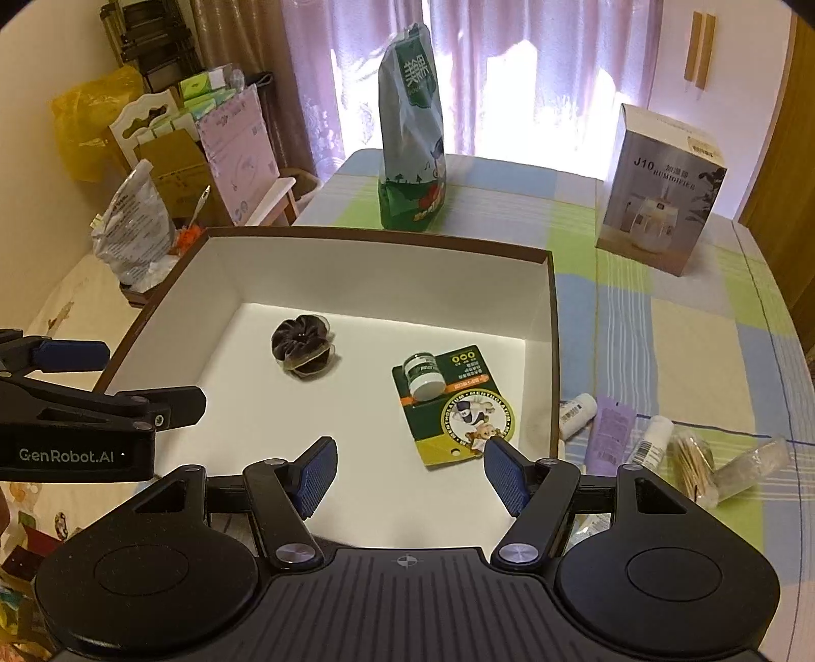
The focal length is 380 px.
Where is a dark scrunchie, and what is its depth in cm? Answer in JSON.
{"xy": [303, 345], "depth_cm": 35.0}
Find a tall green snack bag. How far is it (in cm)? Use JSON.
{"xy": [413, 138], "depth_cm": 38.0}
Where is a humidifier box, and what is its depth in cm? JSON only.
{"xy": [660, 194], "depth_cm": 35.2}
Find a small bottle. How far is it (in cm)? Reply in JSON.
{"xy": [650, 441], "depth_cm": 28.0}
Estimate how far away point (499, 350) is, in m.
0.374
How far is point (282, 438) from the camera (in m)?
0.333
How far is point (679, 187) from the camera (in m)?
0.331
